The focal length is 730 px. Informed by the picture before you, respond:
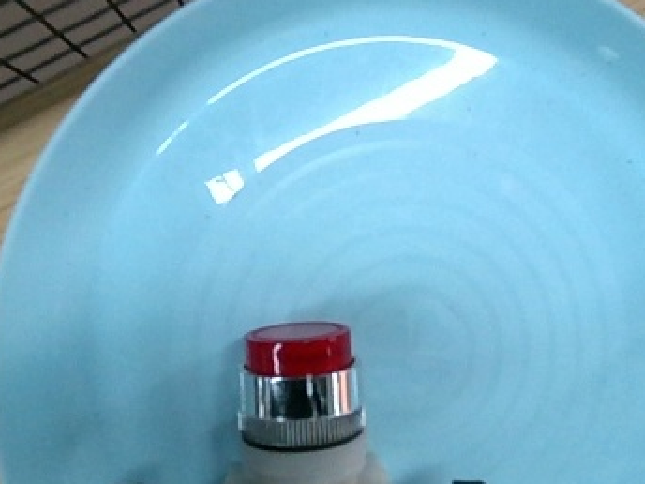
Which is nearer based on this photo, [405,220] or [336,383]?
[336,383]

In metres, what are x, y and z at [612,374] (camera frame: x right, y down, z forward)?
(0.075, 0.034, 0.185)

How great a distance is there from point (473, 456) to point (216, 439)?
6.4 cm

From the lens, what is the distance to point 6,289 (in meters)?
0.154

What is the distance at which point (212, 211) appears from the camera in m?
0.174

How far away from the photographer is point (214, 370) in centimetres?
17.6

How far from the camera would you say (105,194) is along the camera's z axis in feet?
0.540

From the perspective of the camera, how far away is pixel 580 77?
7.04 inches

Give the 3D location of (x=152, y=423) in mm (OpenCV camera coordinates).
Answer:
(-40, 43, 174)

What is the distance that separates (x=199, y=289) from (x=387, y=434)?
0.059 metres

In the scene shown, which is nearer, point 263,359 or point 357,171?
point 263,359

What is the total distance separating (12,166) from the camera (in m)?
0.184

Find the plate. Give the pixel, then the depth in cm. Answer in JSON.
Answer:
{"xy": [527, 235], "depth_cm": 18.2}

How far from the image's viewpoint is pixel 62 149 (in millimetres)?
151

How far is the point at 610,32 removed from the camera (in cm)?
16.9

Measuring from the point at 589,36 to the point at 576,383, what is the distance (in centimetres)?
8.7

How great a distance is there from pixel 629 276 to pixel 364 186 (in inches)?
2.87
